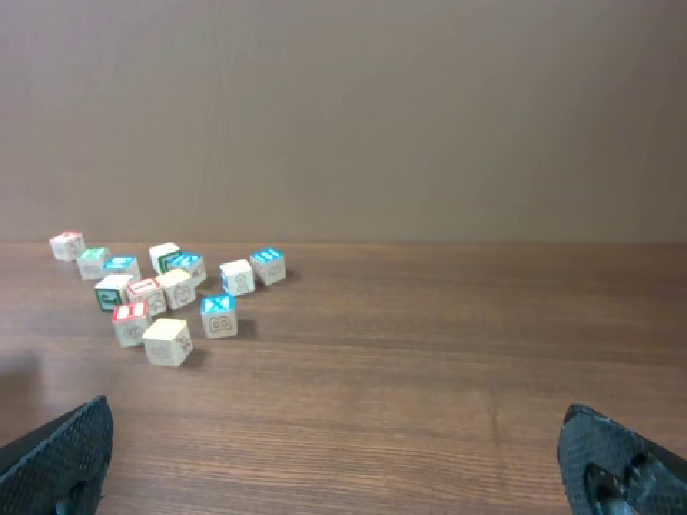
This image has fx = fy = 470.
The distance from the camera to the spot at pixel (584,273) comes out to 0.522 meters.
The distance from the camera to the spot at pixel (108,258) comes out to 0.569 meters.
Of the spot at pixel (17,462) and the spot at pixel (484,145), the lower depth value goes to the spot at pixel (17,462).
The depth of the spot at pixel (142,109) is 0.586 meters.
Of the two, the spot at pixel (616,345) and the spot at pixel (315,145), the farther is the spot at pixel (315,145).
The distance from the spot at pixel (584,273) to the spot at pixel (142,109) is 0.570 meters.
distance from the spot at pixel (616,345) to the spot at pixel (484,145) is roughly 0.271 meters
